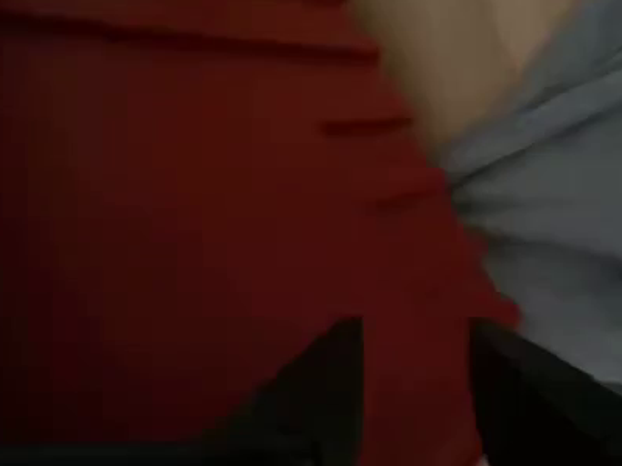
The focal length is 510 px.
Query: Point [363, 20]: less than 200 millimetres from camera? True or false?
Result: false
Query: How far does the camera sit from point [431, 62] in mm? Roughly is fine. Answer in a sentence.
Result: The camera sees point [431, 62] at a depth of 279 millimetres.
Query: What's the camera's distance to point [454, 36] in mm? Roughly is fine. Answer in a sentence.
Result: In this image, the depth of point [454, 36] is roughly 267 millimetres.
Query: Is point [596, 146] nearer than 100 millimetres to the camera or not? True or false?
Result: false
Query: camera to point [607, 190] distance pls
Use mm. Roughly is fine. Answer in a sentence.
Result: From the viewpoint of this photo, point [607, 190] is 226 millimetres away.
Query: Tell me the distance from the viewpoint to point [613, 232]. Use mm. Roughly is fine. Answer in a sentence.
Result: The distance from the camera to point [613, 232] is 227 millimetres.
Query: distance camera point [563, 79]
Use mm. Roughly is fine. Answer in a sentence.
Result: The range from the camera to point [563, 79] is 233 millimetres.
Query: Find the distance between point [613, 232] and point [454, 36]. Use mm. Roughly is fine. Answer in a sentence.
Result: The 3D distance between point [613, 232] and point [454, 36] comes to 132 millimetres.
